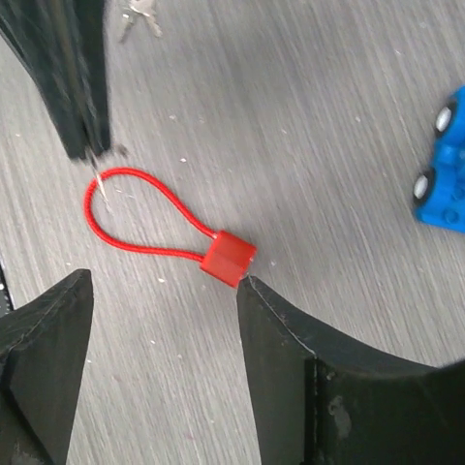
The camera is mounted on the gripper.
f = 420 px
### Would a ruler show the red lock near <229, 257> as wider than 5.8 cm? (Y/N)
N

### Tell me how far into the scene the red lock near <229, 257> sits, measured from the camera.
The camera sees the red lock near <229, 257> at a depth of 30.3 cm.

